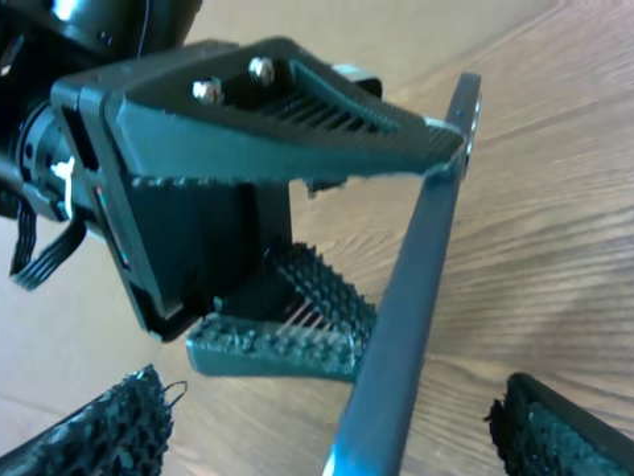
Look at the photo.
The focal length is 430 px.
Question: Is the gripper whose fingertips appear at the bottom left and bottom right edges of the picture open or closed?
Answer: That gripper is open.

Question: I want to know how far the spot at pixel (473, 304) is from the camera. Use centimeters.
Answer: 31.2

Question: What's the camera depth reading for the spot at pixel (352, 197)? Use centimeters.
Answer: 55.2

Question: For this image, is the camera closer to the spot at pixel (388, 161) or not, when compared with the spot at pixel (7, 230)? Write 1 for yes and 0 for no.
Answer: 1

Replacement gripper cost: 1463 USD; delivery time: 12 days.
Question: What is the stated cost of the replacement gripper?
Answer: The stated cost of the replacement gripper is 1463 USD.

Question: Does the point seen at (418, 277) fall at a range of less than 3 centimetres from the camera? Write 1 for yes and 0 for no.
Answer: 0

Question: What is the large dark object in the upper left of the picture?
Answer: A robotic gripper

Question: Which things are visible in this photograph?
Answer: Robotic grippers, a long dark strip, a wooden surface

